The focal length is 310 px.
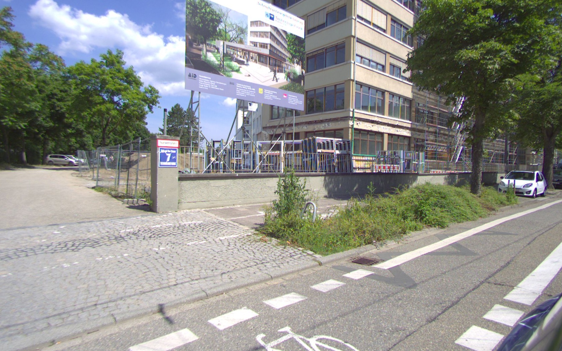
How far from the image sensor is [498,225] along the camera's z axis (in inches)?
319

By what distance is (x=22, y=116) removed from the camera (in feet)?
99.8

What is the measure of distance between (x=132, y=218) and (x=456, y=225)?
8217 mm

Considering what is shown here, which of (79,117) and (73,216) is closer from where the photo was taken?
(73,216)

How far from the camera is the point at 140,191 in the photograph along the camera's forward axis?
9.61 metres

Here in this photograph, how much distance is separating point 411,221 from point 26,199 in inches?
471

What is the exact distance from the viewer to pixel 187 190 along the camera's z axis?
8.72 meters

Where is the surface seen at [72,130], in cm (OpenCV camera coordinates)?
(-2701, -558, 4003)

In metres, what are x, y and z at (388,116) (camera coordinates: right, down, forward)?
(11.02, -5.89, 32.06)

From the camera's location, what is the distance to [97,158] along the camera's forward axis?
1542cm

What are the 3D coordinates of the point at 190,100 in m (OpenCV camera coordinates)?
(-2.90, -2.32, 9.93)

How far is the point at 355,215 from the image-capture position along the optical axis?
22.5ft

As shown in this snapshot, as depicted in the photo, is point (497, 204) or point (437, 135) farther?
point (437, 135)

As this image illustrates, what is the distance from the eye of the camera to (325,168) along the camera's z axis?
41.8 feet

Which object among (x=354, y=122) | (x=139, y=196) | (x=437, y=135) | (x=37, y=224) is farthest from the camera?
(x=437, y=135)

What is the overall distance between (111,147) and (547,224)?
1570 cm

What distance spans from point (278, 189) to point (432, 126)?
36.8 metres

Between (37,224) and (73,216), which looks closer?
(37,224)

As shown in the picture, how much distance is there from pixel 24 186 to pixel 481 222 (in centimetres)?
1912

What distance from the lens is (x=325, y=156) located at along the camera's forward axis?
12.7 m

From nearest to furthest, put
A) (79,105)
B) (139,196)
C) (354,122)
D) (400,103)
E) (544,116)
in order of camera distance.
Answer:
(139,196) < (544,116) < (354,122) < (79,105) < (400,103)

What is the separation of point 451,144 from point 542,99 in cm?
2010

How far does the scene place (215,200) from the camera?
30.7 feet
